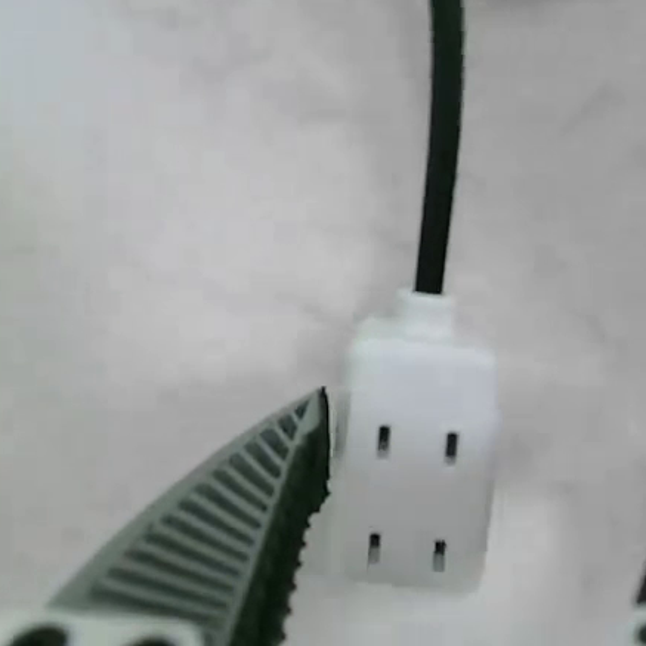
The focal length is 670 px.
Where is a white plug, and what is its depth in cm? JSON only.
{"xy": [419, 423], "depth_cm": 11.8}
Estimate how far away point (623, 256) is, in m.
0.13
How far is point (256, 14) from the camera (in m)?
0.13
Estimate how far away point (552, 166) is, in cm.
12.8
